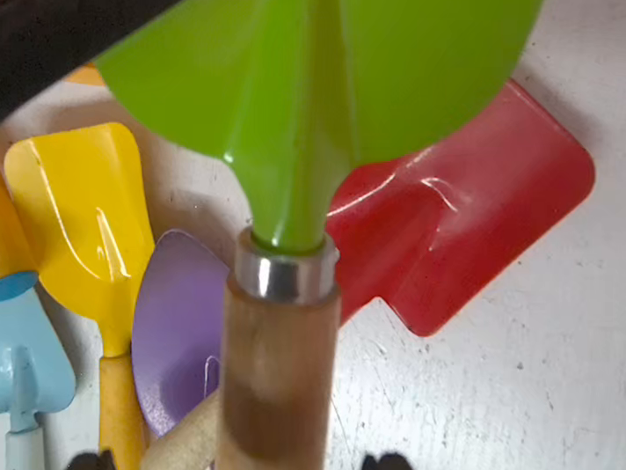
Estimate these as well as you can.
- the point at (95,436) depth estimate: 0.303 m
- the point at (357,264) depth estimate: 0.246 m
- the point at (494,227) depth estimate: 0.228 m
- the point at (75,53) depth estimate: 0.087 m
